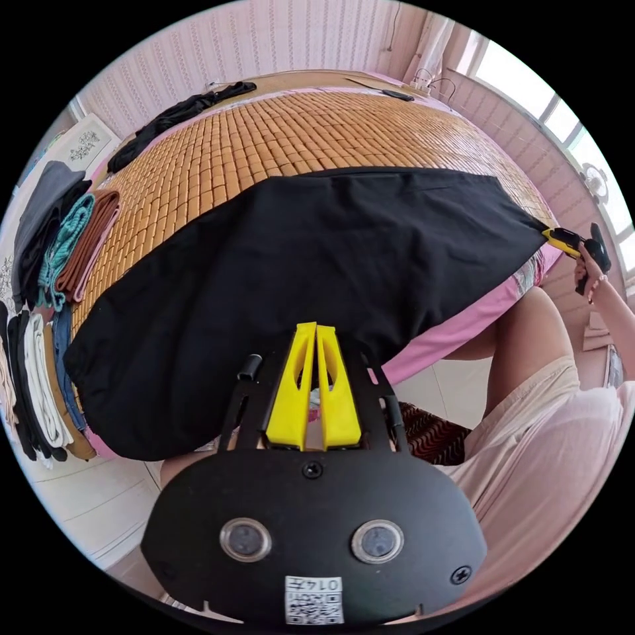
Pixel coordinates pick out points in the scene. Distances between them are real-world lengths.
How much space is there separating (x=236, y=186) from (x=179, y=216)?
0.115m

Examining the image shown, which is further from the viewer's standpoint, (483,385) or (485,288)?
(483,385)

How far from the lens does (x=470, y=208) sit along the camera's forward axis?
0.248 metres

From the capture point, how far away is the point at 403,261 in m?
0.206

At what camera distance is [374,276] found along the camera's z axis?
20.1 cm

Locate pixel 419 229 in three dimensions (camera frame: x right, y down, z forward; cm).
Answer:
(12.8, -12.2, 20.7)

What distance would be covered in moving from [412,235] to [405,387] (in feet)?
2.257

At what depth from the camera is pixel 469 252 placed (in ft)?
0.711

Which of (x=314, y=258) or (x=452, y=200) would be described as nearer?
(x=314, y=258)

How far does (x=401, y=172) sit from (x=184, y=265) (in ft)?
1.184

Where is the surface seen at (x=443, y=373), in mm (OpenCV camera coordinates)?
(569, 237, 738)

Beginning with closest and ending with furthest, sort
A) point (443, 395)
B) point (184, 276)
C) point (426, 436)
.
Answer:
point (184, 276), point (426, 436), point (443, 395)

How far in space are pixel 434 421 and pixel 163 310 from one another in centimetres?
62.3

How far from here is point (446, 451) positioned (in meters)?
0.275

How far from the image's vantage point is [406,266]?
0.205m

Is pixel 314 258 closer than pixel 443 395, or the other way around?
pixel 314 258

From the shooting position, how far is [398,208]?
0.727ft

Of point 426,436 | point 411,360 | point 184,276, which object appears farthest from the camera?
point 426,436

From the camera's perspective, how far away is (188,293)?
18.5 centimetres

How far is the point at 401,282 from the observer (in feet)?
0.669

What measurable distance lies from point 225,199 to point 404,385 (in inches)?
33.22

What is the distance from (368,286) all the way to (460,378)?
35.15 inches

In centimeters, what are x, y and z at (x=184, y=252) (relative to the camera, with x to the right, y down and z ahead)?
(-18.3, -9.3, 19.6)
